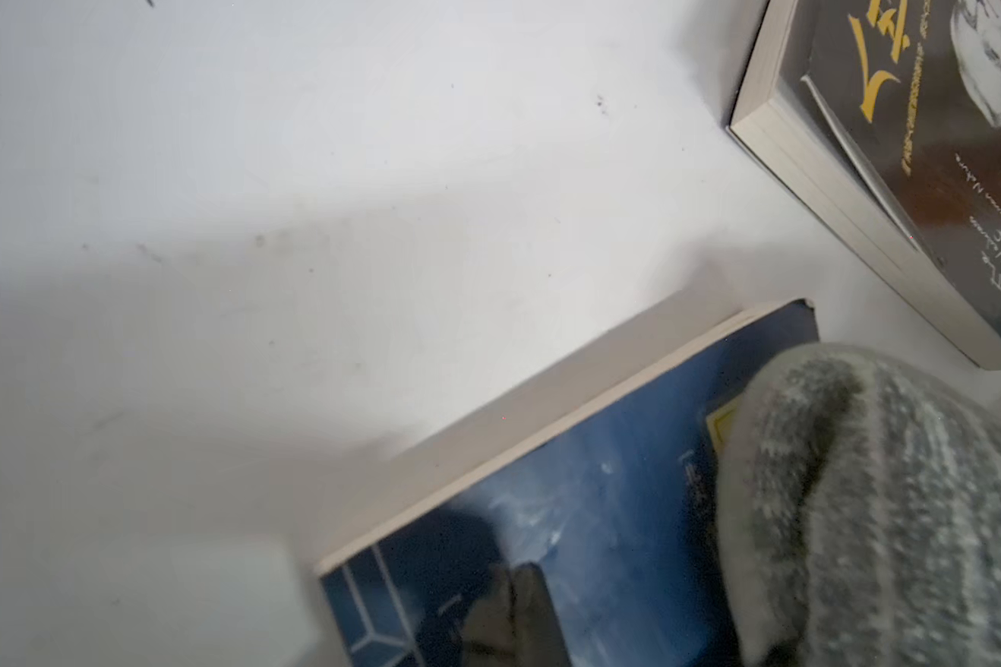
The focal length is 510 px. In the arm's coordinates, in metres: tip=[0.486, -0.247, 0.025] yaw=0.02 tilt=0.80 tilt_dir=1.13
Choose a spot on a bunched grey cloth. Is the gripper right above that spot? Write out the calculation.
Bunched grey cloth: pixel (928, 546)
Spot straight below the gripper: (485, 572)
Gap right in the picture ≈ 0.061 m
Gap up in the picture ≈ 0.009 m
Picture right, in the arm's axes = (cos(yaw), sin(yaw)) = (cos(0.02), sin(0.02)) = (1.000, 0.020)
Picture up, in the arm's axes = (-sin(yaw), cos(yaw)) = (-0.020, 1.000)
Move = gap right × picture right + gap up × picture up = 0.061 × (1.000, 0.020) + 0.009 × (-0.020, 1.000) = (0.061, 0.010) m
Goal = tip + move = (0.486, -0.247) + (0.061, 0.010) = (0.547, -0.237) m
Length of the move = √(0.061² + 0.010²) = 0.062 m
Lined up (within 0.02 m)? 0.062 ≥ 0.02, so no
